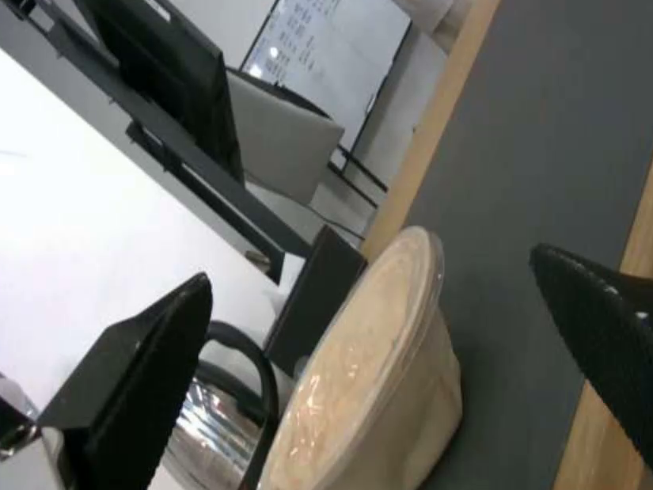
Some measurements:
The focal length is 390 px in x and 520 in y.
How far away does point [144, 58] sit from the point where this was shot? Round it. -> 0.94 meters
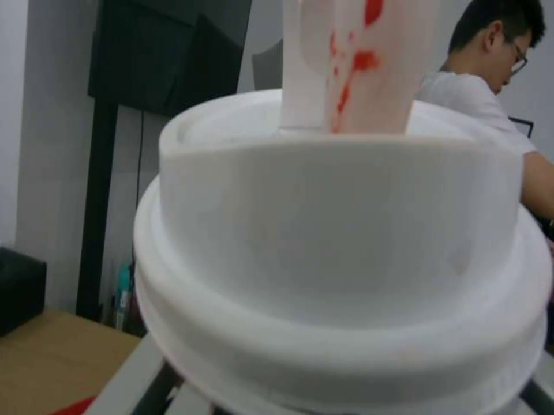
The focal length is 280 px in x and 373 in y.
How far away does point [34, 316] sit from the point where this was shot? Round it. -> 0.62 meters
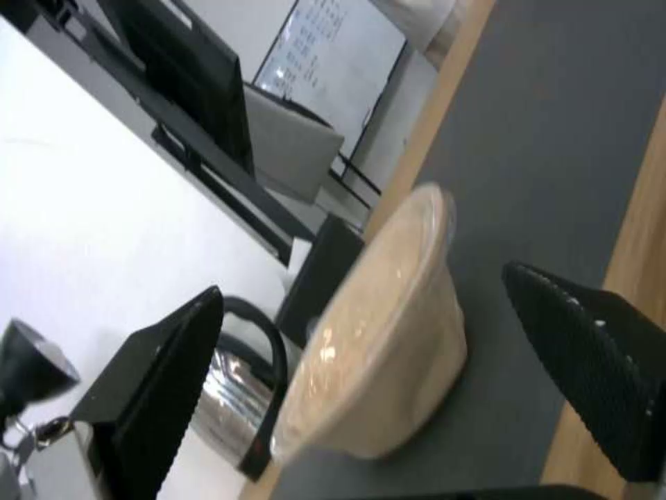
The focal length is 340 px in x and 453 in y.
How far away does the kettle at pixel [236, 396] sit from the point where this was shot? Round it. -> 0.65 meters
